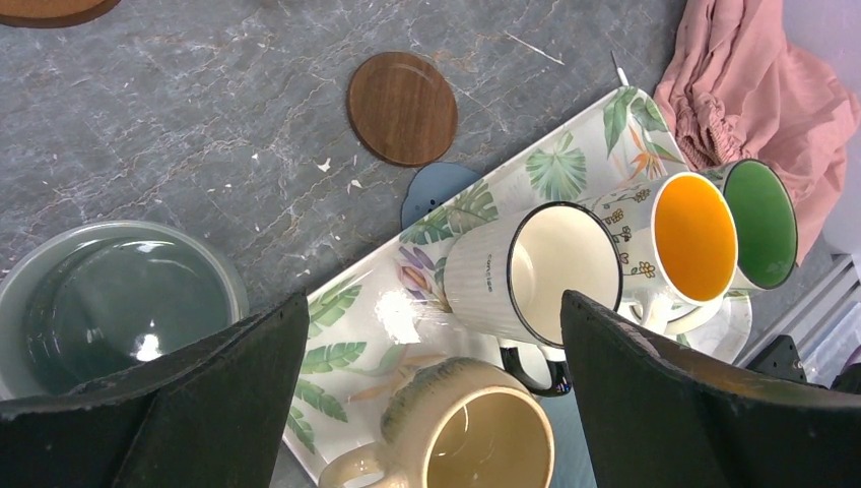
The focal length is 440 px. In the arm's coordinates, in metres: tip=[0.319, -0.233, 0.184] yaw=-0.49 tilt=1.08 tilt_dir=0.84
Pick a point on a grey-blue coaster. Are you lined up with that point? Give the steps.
Grey-blue coaster: at (444, 178)
Spot straight below the gripper: (333, 305)
Gap right in the picture ~ 0.085 m
Gap up in the picture ~ 0.100 m
Picture right, in the arm's axes = (cos(yaw), sin(yaw)) = (cos(-0.49), sin(-0.49)) = (0.882, -0.471)
Picture up, in the arm's axes = (-sin(yaw), cos(yaw)) = (0.471, 0.882)
Move = gap right * picture right + gap up * picture up = 0.085 * (0.882, -0.471) + 0.100 * (0.471, 0.882) = (0.122, 0.048) m
Target = tip + move = (0.319, -0.233) + (0.122, 0.048) = (0.441, -0.185) m
Length of the move = sqrt(0.122**2 + 0.048**2) = 0.131 m
Lined up (within 0.02 m)? 0.131 >= 0.02, so no
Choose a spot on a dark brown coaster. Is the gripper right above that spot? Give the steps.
Dark brown coaster: at (402, 107)
Spot straight below the gripper: (333, 305)
Gap right in the picture ~ 0.047 m
Gap up in the picture ~ 0.150 m
Picture right, in the arm's axes = (cos(yaw), sin(yaw)) = (cos(-0.49), sin(-0.49)) = (0.882, -0.471)
Picture up, in the arm's axes = (-sin(yaw), cos(yaw)) = (0.471, 0.882)
Move = gap right * picture right + gap up * picture up = 0.047 * (0.882, -0.471) + 0.150 * (0.471, 0.882) = (0.112, 0.110) m
Target = tip + move = (0.319, -0.233) + (0.112, 0.110) = (0.431, -0.123) m
Length of the move = sqrt(0.112**2 + 0.110**2) = 0.157 m
Lined up (within 0.02 m)? 0.157 >= 0.02, so no
